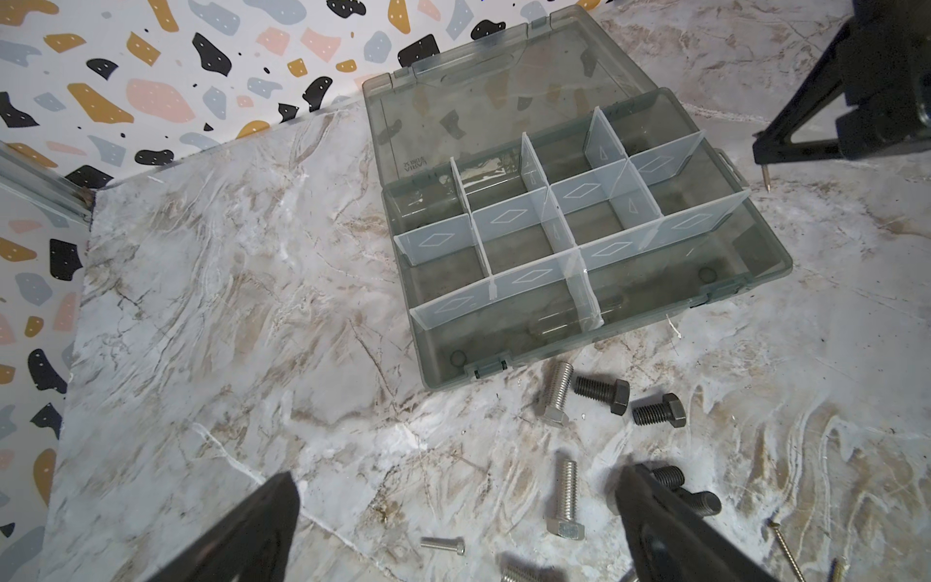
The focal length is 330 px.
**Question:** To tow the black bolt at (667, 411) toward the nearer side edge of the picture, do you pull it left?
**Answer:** no

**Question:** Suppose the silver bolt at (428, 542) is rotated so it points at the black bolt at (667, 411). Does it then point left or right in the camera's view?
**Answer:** right

